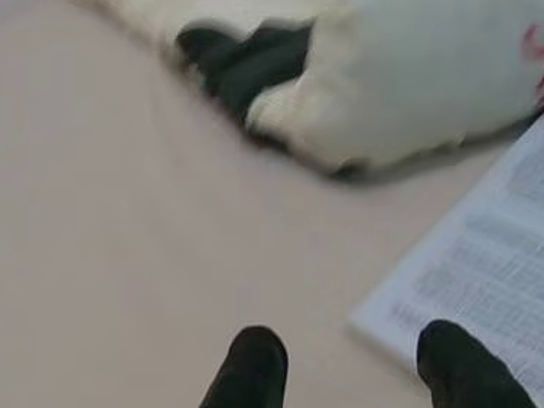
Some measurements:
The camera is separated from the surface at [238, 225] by 33.3 centimetres.
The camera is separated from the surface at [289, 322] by 27.4 centimetres.
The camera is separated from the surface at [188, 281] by 31.4 centimetres.
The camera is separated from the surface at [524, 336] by 22.1 centimetres.
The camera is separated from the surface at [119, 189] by 39.8 centimetres.
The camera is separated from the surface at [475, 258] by 25.8 centimetres.
